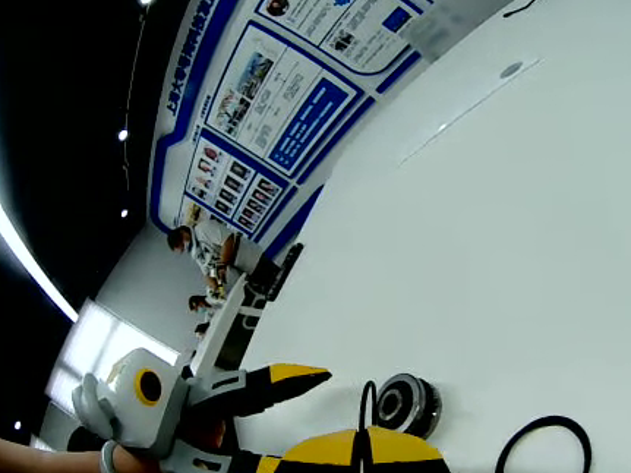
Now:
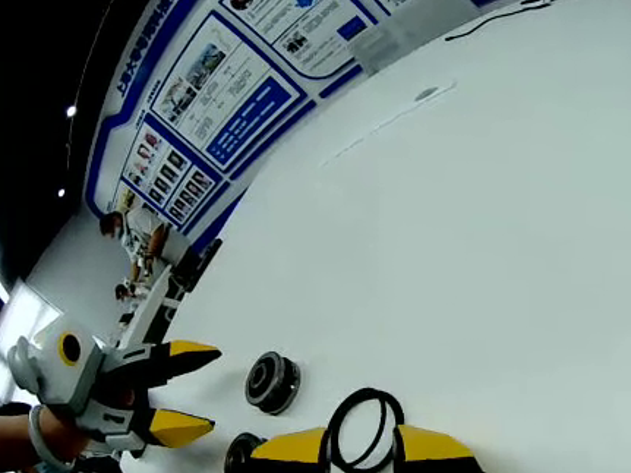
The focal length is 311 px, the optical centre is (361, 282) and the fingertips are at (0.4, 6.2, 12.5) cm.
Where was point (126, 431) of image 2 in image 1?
out of view
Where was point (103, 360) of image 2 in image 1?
[188, 393]
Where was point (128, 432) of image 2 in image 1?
out of view
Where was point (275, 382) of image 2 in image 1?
[416, 413]
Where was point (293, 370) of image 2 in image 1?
[434, 397]
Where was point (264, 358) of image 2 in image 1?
[394, 381]
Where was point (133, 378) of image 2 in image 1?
[225, 408]
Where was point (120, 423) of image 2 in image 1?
[216, 471]
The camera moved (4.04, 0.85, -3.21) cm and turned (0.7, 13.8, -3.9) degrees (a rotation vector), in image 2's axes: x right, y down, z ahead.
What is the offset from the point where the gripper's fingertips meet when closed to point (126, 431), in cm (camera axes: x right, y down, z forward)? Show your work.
In image 1: out of view, so can't triangulate
Estimated depth ≈ 16.5 cm
Right of the camera ≈ -17.9 cm
Down from the camera ≈ 11.3 cm
From the fingertips = (right, down, depth) - fingertips = (-17.9, 11.3, 16.5) - (0.4, 6.2, 12.5) = (-18.3, 5.1, 4.0) cm
Would closing now pinch that exact spot? no
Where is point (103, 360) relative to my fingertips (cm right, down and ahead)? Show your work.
In image 1: (188, 393)
Lens distortion: too large to triangulate
Estimated depth ≈ 21.0 cm
Right of the camera ≈ -24.4 cm
Down from the camera ≈ 7.4 cm
From the fingertips = (right, down, depth) - fingertips = (-24.4, 7.4, 21.0) - (0.4, 6.2, 12.5) = (-24.8, 1.2, 8.5) cm
Would closing now pinch that exact spot? no
